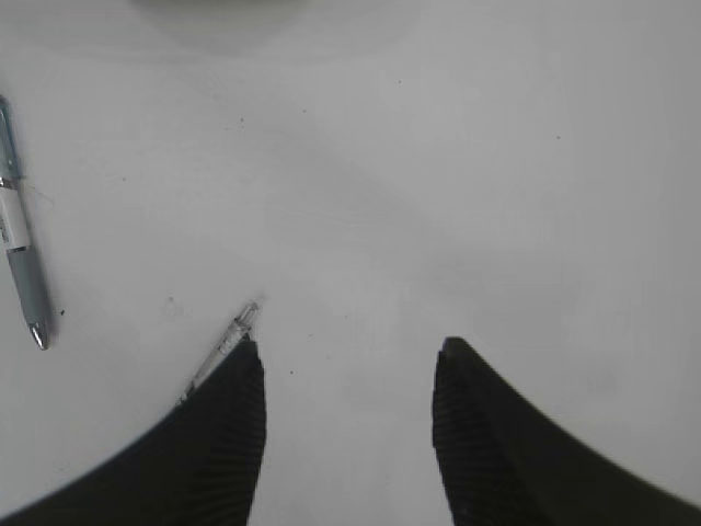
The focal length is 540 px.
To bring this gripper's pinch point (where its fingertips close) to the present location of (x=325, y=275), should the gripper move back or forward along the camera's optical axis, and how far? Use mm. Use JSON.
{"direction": "forward", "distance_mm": 189}

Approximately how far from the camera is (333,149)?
0.993ft

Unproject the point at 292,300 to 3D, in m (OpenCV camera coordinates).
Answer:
(-0.034, 0.034, 0.310)

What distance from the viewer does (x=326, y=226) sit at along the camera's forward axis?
307 millimetres

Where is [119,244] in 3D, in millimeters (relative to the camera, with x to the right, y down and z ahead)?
(-127, 2, 294)

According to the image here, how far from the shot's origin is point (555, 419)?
341 mm

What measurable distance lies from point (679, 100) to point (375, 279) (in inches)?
8.38

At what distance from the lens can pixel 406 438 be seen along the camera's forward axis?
12.98 inches

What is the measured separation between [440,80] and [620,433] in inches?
9.86

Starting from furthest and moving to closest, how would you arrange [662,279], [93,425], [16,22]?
[662,279] > [93,425] > [16,22]

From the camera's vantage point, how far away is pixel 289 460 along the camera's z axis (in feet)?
1.055

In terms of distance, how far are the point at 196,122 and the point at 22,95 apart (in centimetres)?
8.7

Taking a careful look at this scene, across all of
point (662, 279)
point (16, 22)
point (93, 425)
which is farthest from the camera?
point (662, 279)

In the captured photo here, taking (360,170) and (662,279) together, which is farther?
(662,279)

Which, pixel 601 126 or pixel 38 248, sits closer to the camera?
pixel 38 248

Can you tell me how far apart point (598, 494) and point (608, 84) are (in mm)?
308

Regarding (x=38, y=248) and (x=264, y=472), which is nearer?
(x=38, y=248)

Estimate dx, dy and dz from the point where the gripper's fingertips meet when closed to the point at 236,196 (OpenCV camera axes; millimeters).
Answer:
(-64, -51, 178)

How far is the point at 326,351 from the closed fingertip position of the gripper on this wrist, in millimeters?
199

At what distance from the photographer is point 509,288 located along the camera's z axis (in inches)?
12.86

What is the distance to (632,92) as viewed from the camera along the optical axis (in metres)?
0.322

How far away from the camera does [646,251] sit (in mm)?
335

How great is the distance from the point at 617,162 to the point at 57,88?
0.317 m

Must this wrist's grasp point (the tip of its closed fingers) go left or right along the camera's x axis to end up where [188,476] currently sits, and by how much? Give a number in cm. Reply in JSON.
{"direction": "left", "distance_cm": 2.0}

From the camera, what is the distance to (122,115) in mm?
286

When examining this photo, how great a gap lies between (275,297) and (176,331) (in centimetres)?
5.8

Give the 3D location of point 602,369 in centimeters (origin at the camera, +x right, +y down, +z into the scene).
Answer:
(15.8, 8.0, 34.1)
